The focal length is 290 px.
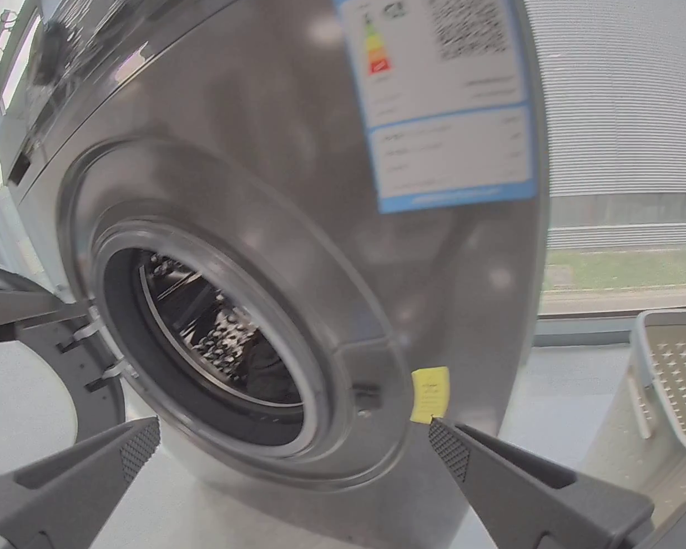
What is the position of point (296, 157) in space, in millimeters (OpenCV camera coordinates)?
(-20, -55, 129)

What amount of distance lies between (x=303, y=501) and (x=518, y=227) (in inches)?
17.41

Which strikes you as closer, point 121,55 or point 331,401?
point 121,55

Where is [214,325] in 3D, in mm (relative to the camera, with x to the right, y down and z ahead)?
(-274, 111, 576)

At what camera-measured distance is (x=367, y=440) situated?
0.755ft

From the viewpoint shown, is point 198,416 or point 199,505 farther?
point 199,505

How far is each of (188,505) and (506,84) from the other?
830mm

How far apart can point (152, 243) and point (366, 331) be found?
0.562ft

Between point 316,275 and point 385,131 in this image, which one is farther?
point 316,275

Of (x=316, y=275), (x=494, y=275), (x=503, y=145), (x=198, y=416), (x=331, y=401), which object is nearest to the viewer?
(x=503, y=145)

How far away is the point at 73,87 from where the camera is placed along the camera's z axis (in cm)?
12.8

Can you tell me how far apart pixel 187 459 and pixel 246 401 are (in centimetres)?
25.8

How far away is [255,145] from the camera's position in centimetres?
13.0

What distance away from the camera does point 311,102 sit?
11.4 centimetres

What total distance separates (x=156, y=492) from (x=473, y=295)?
829mm

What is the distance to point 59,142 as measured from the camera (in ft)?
0.53

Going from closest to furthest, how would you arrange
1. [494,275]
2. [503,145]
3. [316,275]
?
[503,145], [494,275], [316,275]

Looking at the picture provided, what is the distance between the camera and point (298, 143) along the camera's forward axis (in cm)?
12.5

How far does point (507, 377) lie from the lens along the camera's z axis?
15.4cm

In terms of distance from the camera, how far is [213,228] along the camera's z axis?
0.563ft

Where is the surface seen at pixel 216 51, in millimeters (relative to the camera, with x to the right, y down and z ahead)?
(-56, -108, 109)

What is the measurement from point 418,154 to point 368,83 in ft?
0.12

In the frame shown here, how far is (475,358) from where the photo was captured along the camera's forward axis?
0.15m
